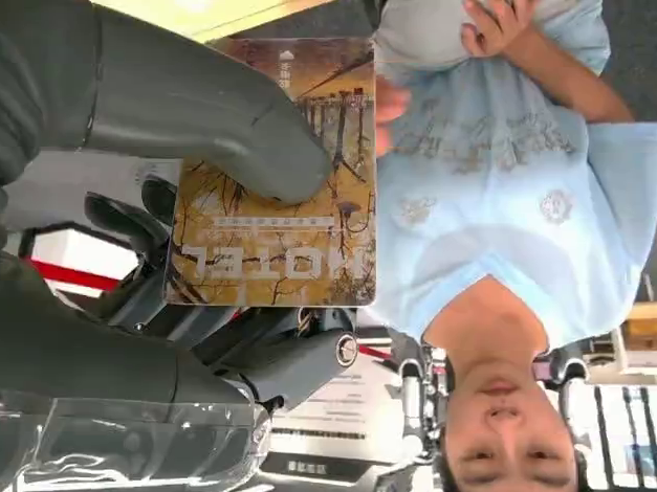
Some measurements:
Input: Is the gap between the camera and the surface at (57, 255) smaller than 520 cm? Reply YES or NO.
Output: YES
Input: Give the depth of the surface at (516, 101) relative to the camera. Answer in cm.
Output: Somewhere near 64.2 cm.
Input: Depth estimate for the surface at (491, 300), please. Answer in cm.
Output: Roughly 60.8 cm from the viewpoint.
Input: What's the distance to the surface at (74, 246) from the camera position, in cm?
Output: Looks like 294.1 cm.
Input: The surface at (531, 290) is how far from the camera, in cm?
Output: Estimated at 60.7 cm.
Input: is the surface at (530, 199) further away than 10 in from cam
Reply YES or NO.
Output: YES
